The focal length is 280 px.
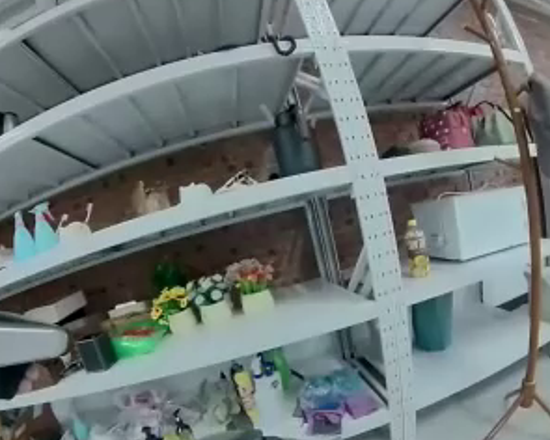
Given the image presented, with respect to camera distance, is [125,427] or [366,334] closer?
[125,427]

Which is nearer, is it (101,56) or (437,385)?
(437,385)

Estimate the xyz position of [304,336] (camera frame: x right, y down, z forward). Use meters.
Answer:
(0.092, 0.346, 0.795)

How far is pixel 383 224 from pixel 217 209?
49.2 cm

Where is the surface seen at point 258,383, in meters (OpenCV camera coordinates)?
(-0.061, 0.585, 0.904)

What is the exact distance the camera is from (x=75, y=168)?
3.918 feet

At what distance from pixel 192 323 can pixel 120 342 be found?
0.29 metres

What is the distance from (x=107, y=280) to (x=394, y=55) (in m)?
1.65

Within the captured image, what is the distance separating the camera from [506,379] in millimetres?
977

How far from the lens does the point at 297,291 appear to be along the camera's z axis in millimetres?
1216

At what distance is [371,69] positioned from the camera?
1.13 metres

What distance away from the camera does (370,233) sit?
83.8 centimetres

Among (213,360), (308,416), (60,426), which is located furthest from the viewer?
(60,426)

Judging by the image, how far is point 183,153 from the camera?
56.13 inches

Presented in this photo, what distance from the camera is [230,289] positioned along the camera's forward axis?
1.15 metres

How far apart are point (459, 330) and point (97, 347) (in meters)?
1.64

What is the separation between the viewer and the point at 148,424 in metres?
0.88

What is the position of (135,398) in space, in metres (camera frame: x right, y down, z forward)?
(-0.693, 0.828, 1.095)

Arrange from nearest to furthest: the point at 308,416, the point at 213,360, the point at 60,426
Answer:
the point at 213,360 < the point at 308,416 < the point at 60,426

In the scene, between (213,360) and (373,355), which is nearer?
(213,360)

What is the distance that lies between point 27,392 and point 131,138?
1.07 meters

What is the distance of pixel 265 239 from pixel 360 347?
779 millimetres

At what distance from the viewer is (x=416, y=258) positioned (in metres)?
0.96
